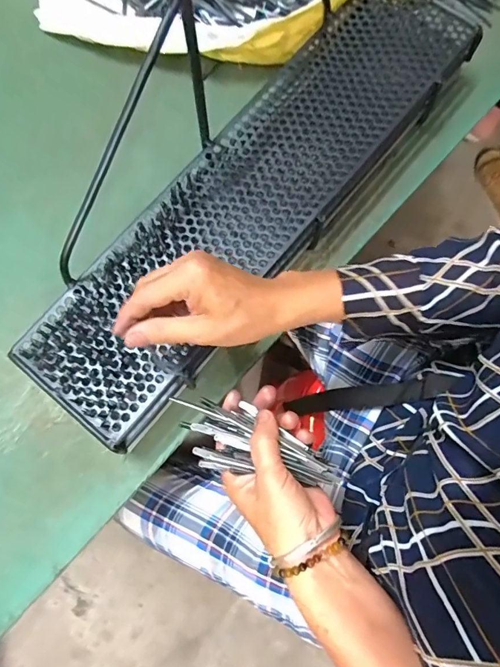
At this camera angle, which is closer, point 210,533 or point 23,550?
point 23,550

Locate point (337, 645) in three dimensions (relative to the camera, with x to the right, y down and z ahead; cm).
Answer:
(5.9, 21.0, 26.2)

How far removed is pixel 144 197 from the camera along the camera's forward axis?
53.7 centimetres

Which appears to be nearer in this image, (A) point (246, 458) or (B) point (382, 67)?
(A) point (246, 458)

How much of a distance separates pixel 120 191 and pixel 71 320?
204mm

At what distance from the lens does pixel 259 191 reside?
45.3 centimetres

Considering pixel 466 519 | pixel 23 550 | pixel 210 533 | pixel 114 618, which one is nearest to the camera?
pixel 466 519

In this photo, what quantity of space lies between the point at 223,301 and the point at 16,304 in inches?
12.04

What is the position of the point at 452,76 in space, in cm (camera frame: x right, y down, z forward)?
(22.8, -28.7, 50.7)

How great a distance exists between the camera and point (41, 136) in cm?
55.2

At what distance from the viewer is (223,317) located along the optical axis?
1.010 feet

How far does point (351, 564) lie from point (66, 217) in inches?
18.72

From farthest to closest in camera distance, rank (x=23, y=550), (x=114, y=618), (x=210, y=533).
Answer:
(x=114, y=618), (x=210, y=533), (x=23, y=550)

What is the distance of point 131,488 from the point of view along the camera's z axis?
41.6cm

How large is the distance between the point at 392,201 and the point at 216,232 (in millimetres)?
230

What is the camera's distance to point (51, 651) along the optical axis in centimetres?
87.1

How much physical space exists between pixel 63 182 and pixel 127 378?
28.8cm

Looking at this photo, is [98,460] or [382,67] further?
[382,67]

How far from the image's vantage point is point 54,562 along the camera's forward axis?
0.393 m

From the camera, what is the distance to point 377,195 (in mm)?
528

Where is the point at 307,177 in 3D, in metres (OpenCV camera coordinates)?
(0.060, -0.162, 0.458)

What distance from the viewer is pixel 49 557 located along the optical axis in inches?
15.54

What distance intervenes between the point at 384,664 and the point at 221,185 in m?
0.437
